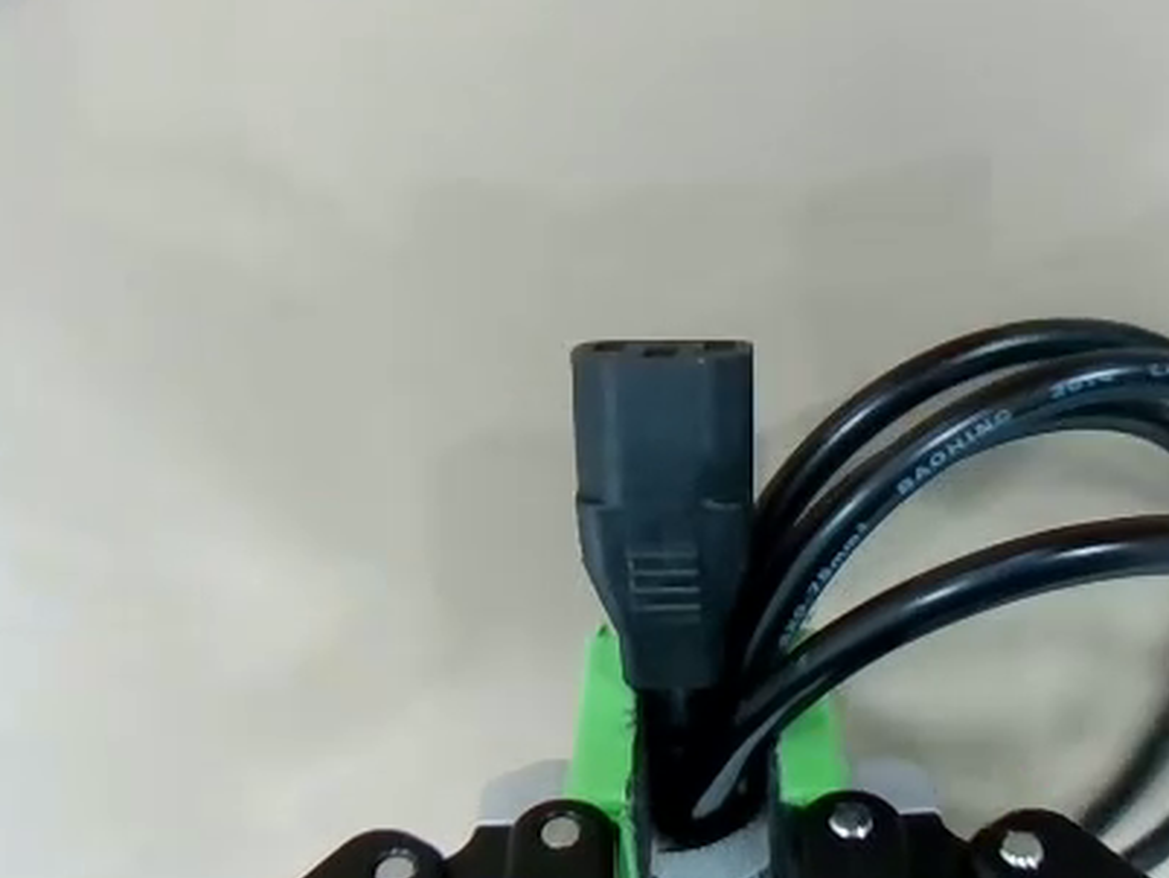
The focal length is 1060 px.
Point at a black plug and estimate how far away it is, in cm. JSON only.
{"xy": [655, 466], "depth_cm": 12.4}
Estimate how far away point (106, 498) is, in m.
0.171
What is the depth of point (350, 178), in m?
0.156
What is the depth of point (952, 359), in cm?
16.0
